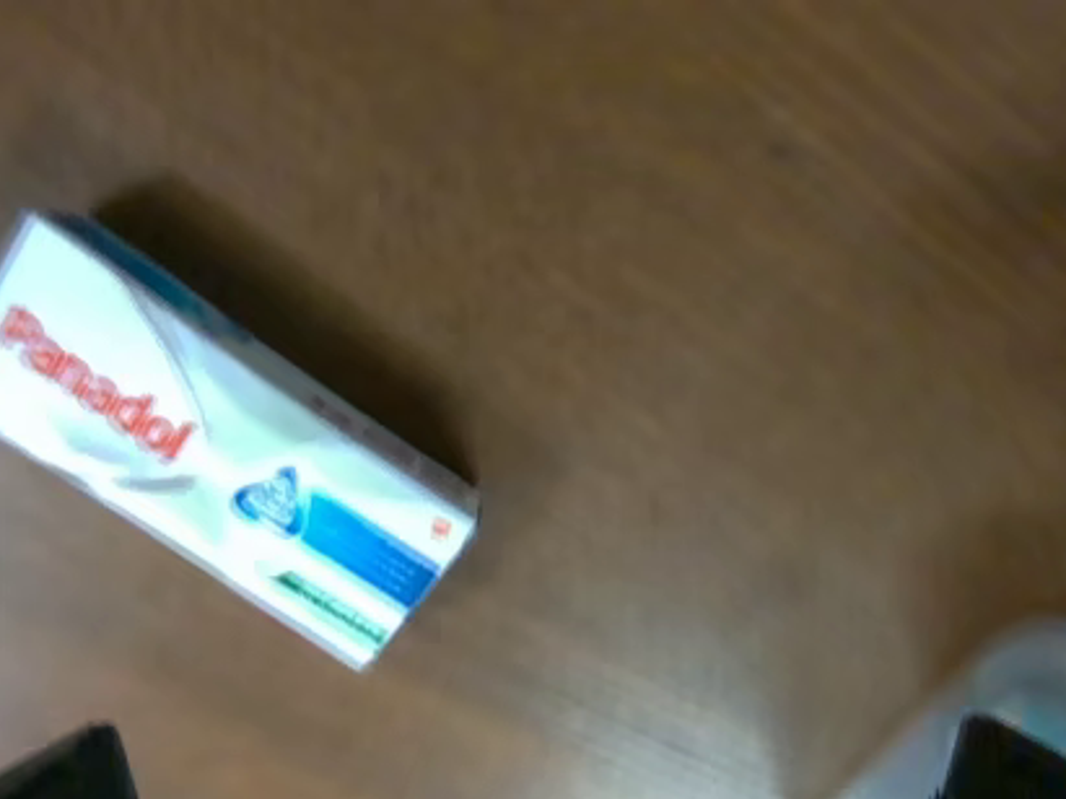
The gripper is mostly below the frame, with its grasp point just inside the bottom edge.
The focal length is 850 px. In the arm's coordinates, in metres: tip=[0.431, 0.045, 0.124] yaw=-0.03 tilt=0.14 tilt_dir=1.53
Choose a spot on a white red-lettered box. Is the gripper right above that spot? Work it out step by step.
White red-lettered box: at (105, 372)
Spot straight below the gripper: (544, 439)
Offset right in the picture ≈ -0.100 m
Offset up in the picture ≈ 0.022 m
Picture right, in the arm's axes = (cos(yaw), sin(yaw)) = (cos(-0.03), sin(-0.03)) = (1.000, -0.030)
Picture up, in the arm's axes = (-sin(yaw), cos(yaw)) = (0.030, 1.000)
Move = offset right × picture right + offset up × picture up = -0.100 × (1.000, -0.030) + 0.022 × (0.030, 1.000) = (-0.099, 0.025) m
New position = tip + move = (0.431, 0.045) + (-0.099, 0.025) = (0.332, 0.070) m
Distance to move = √((-0.099)² + 0.025²) = 0.102 m
Lined up (within 0.02 m)? 0.102 ≥ 0.02, so no
